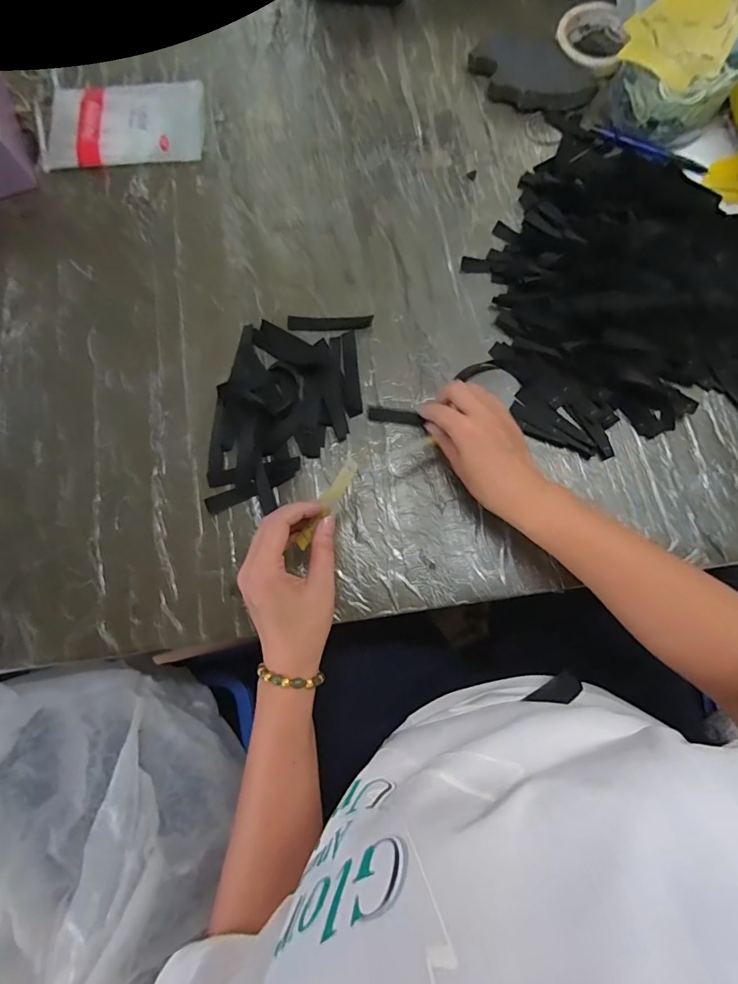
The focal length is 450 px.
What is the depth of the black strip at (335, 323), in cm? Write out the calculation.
Edge pixels: (286, 324), (372, 323)
True span: about 9.2 cm
Span in pixels = sqrt((372 - 286)^2 + (324 - 323)^2) = 86 px
Distance = focal length * true span / span in pixels = 450 * 9.2 / 86 = 48.1 cm
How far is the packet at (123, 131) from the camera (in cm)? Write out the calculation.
Edge pixels: (49, 130), (205, 120)
True span: about 18.6 cm
Span in pixels = sqrt((205 - 49)^2 + (130 - 120)^2) = 156 px
Distance = focal length * true span / span in pixels = 450 * 18.6 / 156 = 53.7 cm
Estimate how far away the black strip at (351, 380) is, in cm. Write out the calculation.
Edge pixels: (346, 332), (354, 416)
True span: about 8.7 cm
Span in pixels = sqrt((354 - 346)^2 + (416 - 332)^2) = 84 px
Distance = focal length * true span / span in pixels = 450 * 8.7 / 84 = 46.6 cm
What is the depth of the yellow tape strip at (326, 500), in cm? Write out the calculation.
Edge pixels: (355, 463), (298, 548)
True span: about 8.6 cm
Span in pixels = sqrt((355 - 298)^2 + (548 - 463)^2) = 102 px
Distance = focal length * true span / span in pixels = 450 * 8.6 / 102 = 37.9 cm
